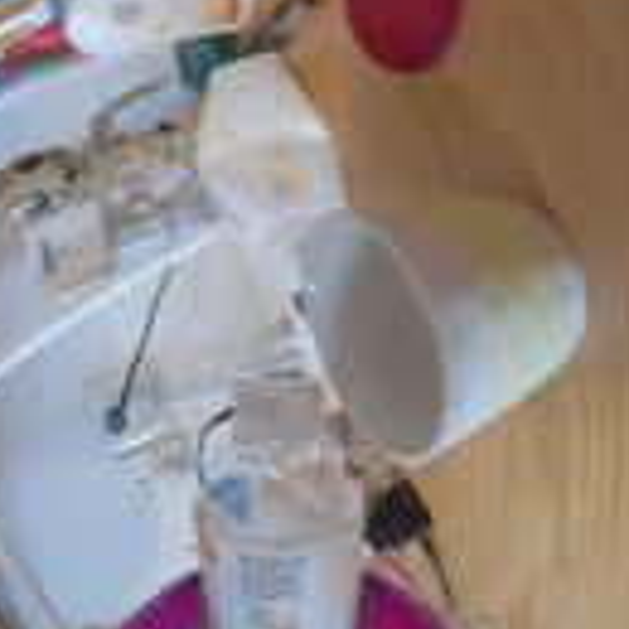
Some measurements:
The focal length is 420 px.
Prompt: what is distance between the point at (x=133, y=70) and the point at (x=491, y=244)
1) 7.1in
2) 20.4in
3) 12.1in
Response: 2) 20.4in

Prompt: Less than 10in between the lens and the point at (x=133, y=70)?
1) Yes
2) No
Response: 2) No

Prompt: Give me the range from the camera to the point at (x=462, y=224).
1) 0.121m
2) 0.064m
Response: 1) 0.121m

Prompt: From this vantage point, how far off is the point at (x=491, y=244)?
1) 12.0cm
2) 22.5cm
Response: 1) 12.0cm

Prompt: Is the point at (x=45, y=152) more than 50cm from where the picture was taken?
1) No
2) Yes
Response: 1) No

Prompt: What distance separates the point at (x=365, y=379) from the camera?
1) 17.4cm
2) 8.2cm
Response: 1) 17.4cm

